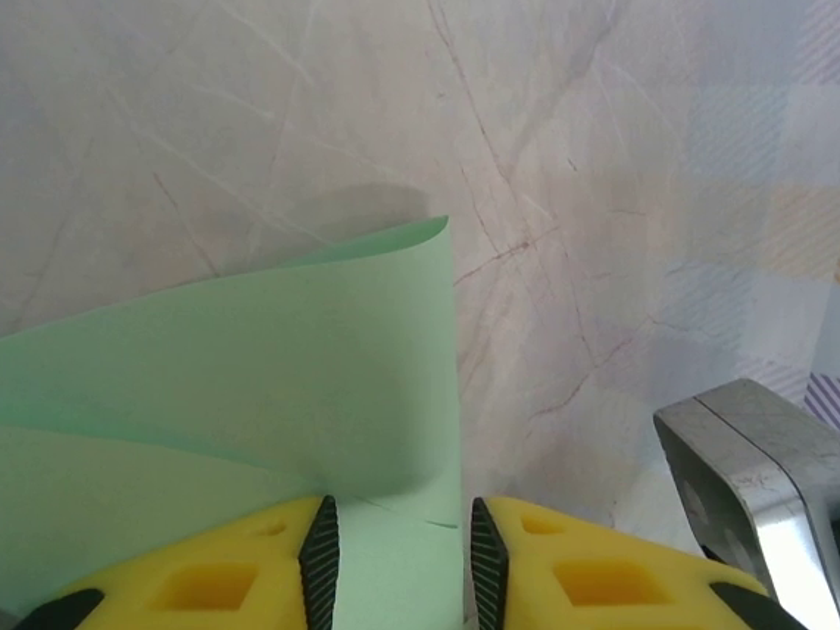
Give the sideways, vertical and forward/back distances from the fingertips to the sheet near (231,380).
2.2 cm left / 3.1 cm up / 0.5 cm back

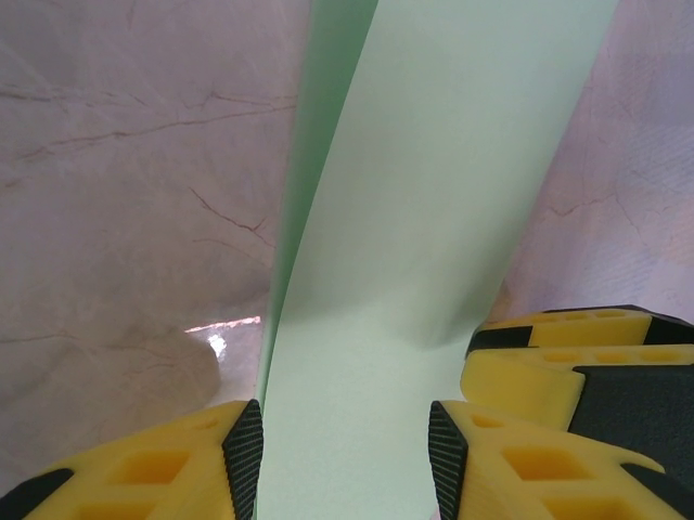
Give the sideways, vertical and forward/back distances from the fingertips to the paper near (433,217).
2.6 cm right / 2.9 cm up / 5.0 cm forward

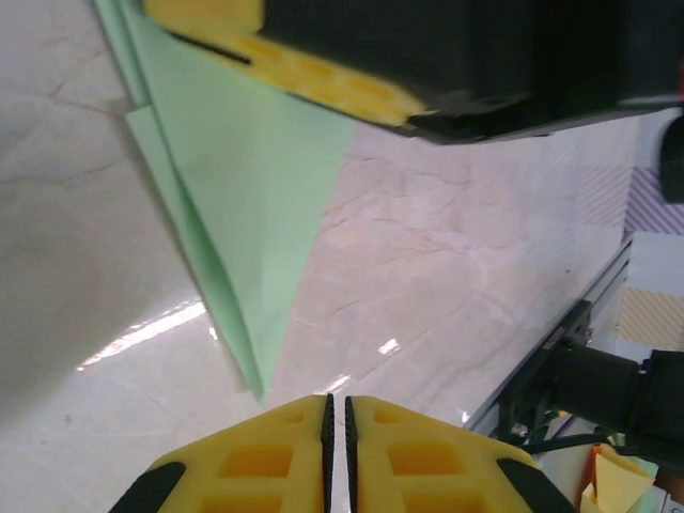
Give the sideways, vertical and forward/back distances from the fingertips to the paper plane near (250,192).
2.7 cm left / 3.4 cm up / 5.5 cm forward

